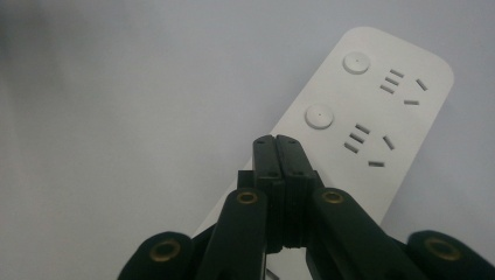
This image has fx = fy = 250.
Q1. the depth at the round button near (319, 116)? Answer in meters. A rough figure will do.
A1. 0.14

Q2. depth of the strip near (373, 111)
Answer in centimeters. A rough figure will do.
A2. 14

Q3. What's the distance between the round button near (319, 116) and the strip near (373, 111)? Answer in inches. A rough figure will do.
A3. 1

